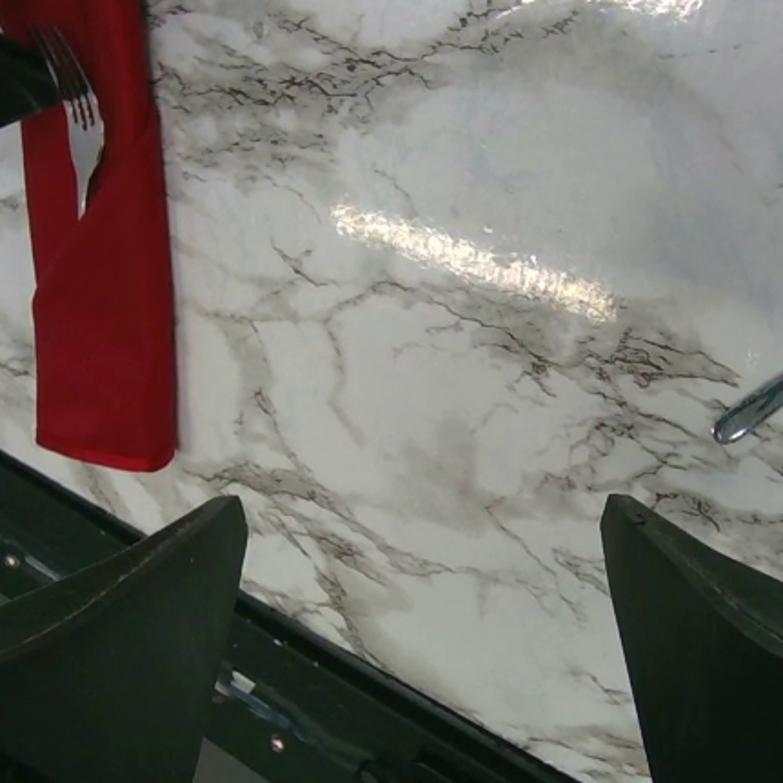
How far must the end effector move forward until its tips are level with the silver spoon?
[A] 66 mm
[B] 33 mm
=> A
How far must the end effector move forward until its tips are level with the red cloth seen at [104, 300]?
[A] 169 mm
[B] 250 mm
=> A
How far must the end effector move forward until its tips are level with the fork seen at [84, 118]?
[A] 207 mm
[B] 77 mm
[C] 339 mm
[D] 126 mm
=> A
How far across, left or right, is the red cloth from the jaws?
[A] right: 150 mm
[B] left: 150 mm
=> B
